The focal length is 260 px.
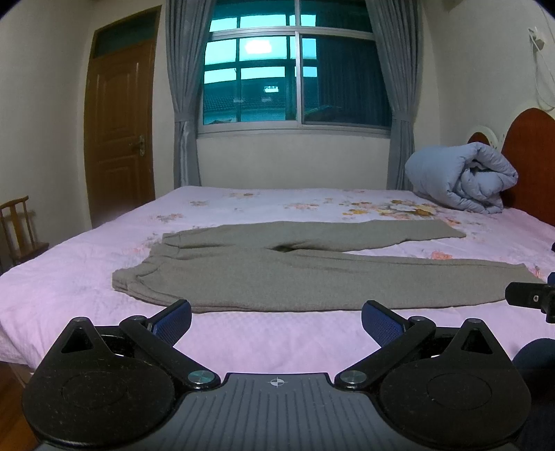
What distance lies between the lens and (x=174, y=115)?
69.08 inches

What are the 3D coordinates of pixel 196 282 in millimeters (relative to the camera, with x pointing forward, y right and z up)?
(416, -134, -69)

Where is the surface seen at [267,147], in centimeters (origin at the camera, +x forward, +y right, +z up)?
(195.5, -7.7, 72.8)

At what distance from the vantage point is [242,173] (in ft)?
6.573

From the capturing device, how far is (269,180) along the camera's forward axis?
6.601ft

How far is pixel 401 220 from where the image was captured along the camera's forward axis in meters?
0.772

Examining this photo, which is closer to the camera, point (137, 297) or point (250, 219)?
point (137, 297)

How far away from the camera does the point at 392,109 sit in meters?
1.761

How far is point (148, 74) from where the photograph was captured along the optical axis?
1707mm

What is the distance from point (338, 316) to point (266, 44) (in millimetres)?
2261

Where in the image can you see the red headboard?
(531,160)

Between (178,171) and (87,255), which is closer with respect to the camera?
(87,255)

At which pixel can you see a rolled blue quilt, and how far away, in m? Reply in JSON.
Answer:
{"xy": [461, 180], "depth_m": 0.960}

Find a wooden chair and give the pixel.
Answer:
[17, 229]

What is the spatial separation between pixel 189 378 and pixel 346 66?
2.350 m

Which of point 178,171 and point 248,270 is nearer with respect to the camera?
point 248,270

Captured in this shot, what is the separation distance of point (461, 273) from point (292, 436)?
0.531m

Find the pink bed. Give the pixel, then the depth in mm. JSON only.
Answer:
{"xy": [69, 278], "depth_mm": 410}

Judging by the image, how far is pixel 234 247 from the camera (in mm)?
560

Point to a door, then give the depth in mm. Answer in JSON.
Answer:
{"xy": [118, 131], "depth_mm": 1865}

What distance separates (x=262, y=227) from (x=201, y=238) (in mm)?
163

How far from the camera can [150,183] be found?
201.5 centimetres
